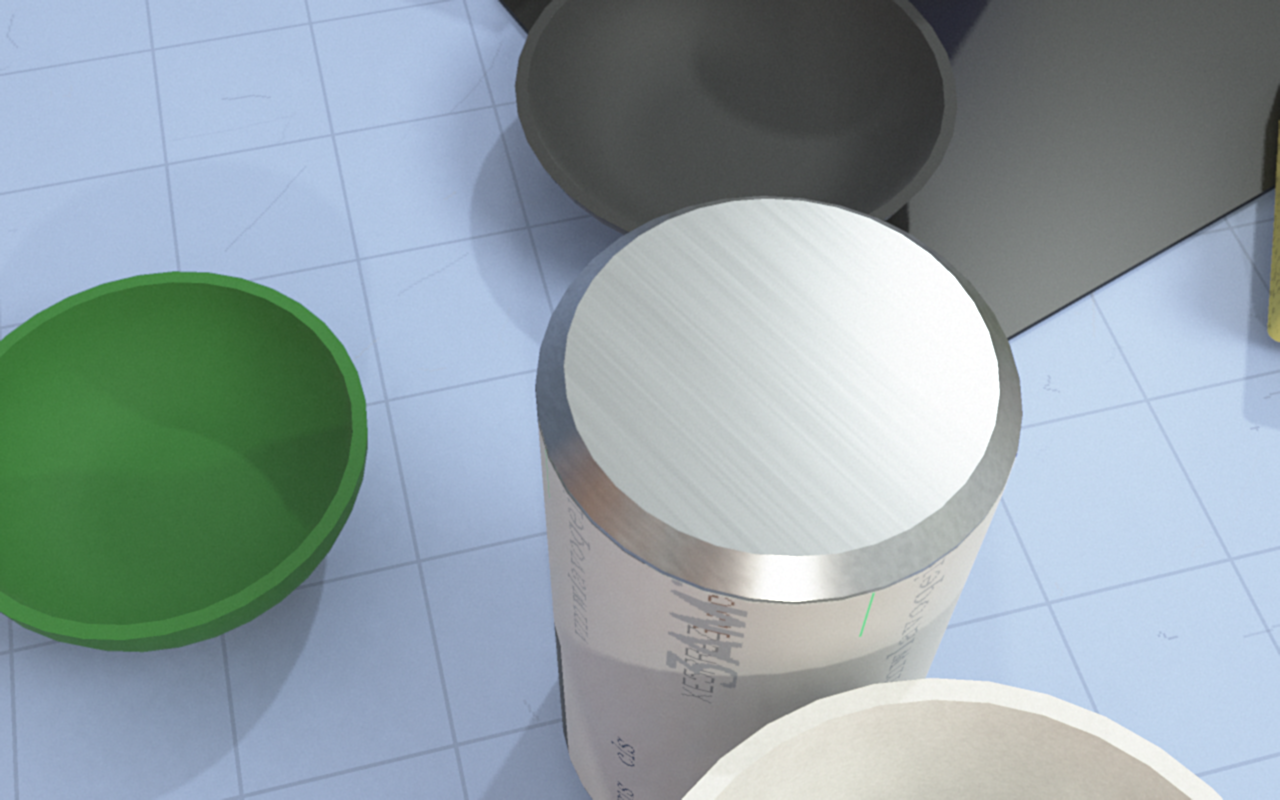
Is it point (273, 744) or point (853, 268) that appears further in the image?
point (273, 744)

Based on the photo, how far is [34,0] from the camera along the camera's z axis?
417 millimetres

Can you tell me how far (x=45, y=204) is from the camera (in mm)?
377

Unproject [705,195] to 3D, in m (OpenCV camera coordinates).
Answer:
(0.016, -0.050, 0.373)

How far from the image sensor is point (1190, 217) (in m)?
0.377

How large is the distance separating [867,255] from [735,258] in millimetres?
19

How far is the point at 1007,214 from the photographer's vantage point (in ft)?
1.235

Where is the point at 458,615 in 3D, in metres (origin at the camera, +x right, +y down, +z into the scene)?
(-0.038, 0.045, 0.318)

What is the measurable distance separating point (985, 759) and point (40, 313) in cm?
21.5

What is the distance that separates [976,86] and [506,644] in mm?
195

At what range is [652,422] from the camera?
20.0 cm

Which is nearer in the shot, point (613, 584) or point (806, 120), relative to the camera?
point (613, 584)

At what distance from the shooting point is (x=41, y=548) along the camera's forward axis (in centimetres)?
31.6

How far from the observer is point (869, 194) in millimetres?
367

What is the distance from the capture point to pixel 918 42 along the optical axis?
37.7 centimetres

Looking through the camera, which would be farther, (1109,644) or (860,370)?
(1109,644)

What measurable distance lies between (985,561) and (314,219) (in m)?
0.179
